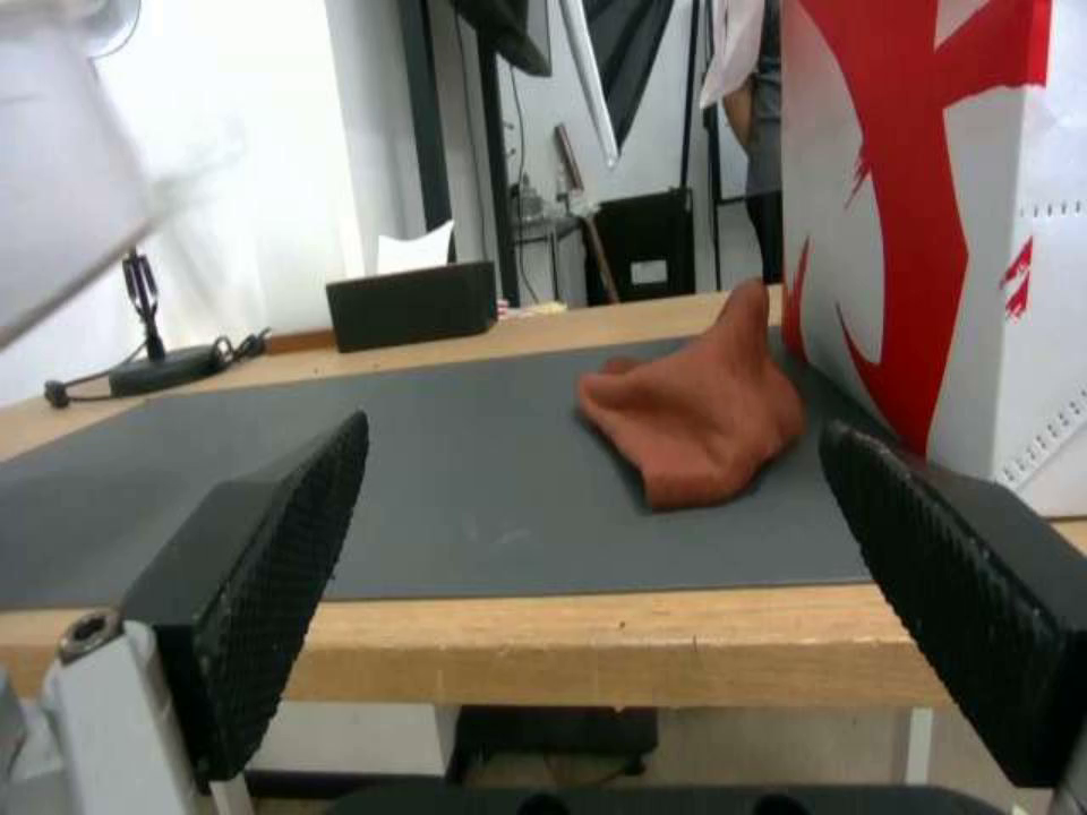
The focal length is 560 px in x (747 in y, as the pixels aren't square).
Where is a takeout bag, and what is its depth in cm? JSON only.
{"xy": [940, 226], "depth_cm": 24.6}
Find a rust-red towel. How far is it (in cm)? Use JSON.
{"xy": [703, 423], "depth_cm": 30.3}
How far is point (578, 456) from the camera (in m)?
0.35
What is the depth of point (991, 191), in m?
0.22
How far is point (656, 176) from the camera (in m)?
2.75
